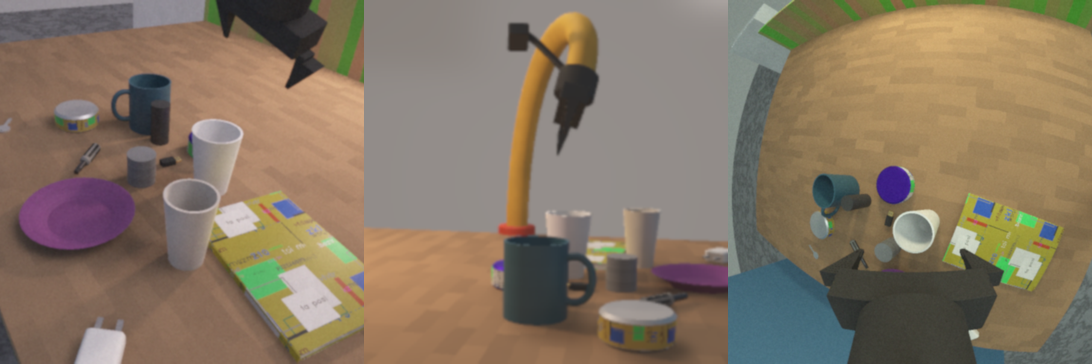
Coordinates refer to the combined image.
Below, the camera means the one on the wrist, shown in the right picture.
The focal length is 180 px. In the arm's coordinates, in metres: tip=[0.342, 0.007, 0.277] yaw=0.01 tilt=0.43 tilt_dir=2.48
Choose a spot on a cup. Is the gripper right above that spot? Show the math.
Cup: pixel (915, 230)
Going straight down, the gripper lands at: (944, 216)
Error right in the image ≈ -0.058 m
Error up in the image ≈ -0.028 m
Image right, in the arm's axes = (cos(yaw), sin(yaw)) = (cos(0.01), sin(0.01)) = (1.000, 0.010)
Image up, in the arm's axes = (-sin(yaw), cos(yaw)) = (-0.010, 1.000)
Move = error right × image right + error up × image up = -0.058 × (1.000, 0.010) + (-0.028) × (-0.010, 1.000) = (-0.058, -0.029) m
Goal = tip + move = (0.342, 0.007) + (-0.058, -0.029) = (0.284, -0.022) m
Distance to move = √((-0.058)² + (-0.029)²) = 0.065 m
Lined up (within 0.02 m)? 0.065 ≥ 0.02, so no
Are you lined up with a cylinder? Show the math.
Cylinder: pixel (887, 249)
Going straight down, the gripper lands at: (944, 216)
Error right in the image ≈ -0.119 m
Error up in the image ≈ -0.073 m
Image right, in the arm's axes = (cos(yaw), sin(yaw)) = (cos(0.01), sin(0.01)) = (1.000, 0.010)
Image up, in the arm's axes = (-sin(yaw), cos(yaw)) = (-0.010, 1.000)
Move = error right × image right + error up × image up = -0.119 × (1.000, 0.010) + (-0.073) × (-0.010, 1.000) = (-0.118, -0.074) m
Goal = tip + move = (0.342, 0.007) + (-0.118, -0.074) = (0.224, -0.067) m
Distance to move = √((-0.118)² + (-0.074)²) = 0.139 m
Lined up (within 0.02 m)? 0.139 ≥ 0.02, so no
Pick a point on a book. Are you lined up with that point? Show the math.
Book: pixel (1005, 241)
Going straight down, the gripper lands at: (944, 216)
Error right in the image ≈ 0.136 m
Error up in the image ≈ -0.047 m
Image right, in the arm's axes = (cos(yaw), sin(yaw)) = (cos(0.01), sin(0.01)) = (1.000, 0.010)
Image up, in the arm's axes = (-sin(yaw), cos(yaw)) = (-0.010, 1.000)
Move = error right × image right + error up × image up = 0.136 × (1.000, 0.010) + (-0.047) × (-0.010, 1.000) = (0.136, -0.046) m
Goal = tip + move = (0.342, 0.007) + (0.136, -0.046) = (0.478, -0.039) m
Distance to move = √(0.136² + (-0.046)²) = 0.144 m
Lined up (within 0.02 m)? 0.144 ≥ 0.02, so no
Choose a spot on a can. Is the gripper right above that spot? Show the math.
Can: pixel (895, 184)
Going straight down, the gripper lands at: (944, 216)
Error right in the image ≈ -0.102 m
Error up in the image ≈ 0.071 m
Image right, in the arm's axes = (cos(yaw), sin(yaw)) = (cos(0.01), sin(0.01)) = (1.000, 0.010)
Image up, in the arm's axes = (-sin(yaw), cos(yaw)) = (-0.010, 1.000)
Move = error right × image right + error up × image up = -0.102 × (1.000, 0.010) + 0.071 × (-0.010, 1.000) = (-0.103, 0.070) m
Goal = tip + move = (0.342, 0.007) + (-0.103, 0.070) = (0.239, 0.077) m
Distance to move = √((-0.103)² + 0.070²) = 0.125 m
Lined up (within 0.02 m)? 0.125 ≥ 0.02, so no
